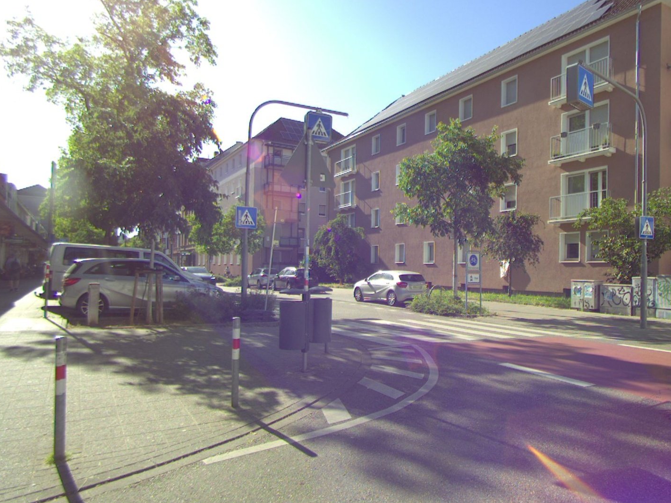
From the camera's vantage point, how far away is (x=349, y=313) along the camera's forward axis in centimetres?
1412

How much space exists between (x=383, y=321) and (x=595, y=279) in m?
9.66

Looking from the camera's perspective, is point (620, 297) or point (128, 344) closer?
point (128, 344)

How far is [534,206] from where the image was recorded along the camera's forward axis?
23.3 metres

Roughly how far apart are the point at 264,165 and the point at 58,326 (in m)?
44.4

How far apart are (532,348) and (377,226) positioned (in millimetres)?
28122

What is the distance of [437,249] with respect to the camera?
1173 inches

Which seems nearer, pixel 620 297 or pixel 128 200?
pixel 128 200

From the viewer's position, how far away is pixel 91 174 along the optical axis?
9.78 m

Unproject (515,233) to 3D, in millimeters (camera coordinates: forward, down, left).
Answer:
(21051, -788, -8334)

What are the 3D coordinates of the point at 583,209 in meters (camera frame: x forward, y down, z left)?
(17.47, -1.57, -9.59)

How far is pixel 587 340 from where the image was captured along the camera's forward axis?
9389 millimetres

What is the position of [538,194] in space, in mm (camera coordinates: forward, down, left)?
(23067, -2800, -10318)

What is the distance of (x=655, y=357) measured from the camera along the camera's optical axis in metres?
7.50

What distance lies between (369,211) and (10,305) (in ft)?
87.6

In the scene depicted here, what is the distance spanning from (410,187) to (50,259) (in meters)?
12.3

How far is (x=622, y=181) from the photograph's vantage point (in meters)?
19.4

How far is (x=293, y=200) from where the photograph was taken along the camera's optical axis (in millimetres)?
53992

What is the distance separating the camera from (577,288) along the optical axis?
1703 centimetres

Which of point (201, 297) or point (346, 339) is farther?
point (201, 297)

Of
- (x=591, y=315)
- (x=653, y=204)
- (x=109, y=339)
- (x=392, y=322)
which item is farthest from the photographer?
(x=653, y=204)

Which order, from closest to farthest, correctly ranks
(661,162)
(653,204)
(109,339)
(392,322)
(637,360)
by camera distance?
(637,360)
(109,339)
(392,322)
(653,204)
(661,162)

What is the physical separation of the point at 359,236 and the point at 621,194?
21.6m
